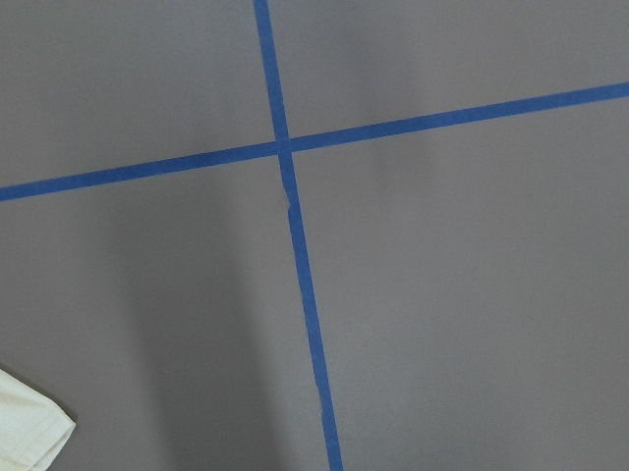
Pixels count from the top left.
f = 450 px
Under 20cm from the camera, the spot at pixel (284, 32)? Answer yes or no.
no
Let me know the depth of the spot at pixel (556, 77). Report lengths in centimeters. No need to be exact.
Around 33cm.
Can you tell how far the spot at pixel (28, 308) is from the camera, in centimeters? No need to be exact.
Close to 34cm.
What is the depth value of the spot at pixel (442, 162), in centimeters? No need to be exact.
Maybe 33cm.
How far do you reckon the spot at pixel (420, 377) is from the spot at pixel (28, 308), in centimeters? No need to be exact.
Roughly 30cm in a straight line.
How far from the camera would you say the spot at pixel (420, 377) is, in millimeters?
344mm, roughly.
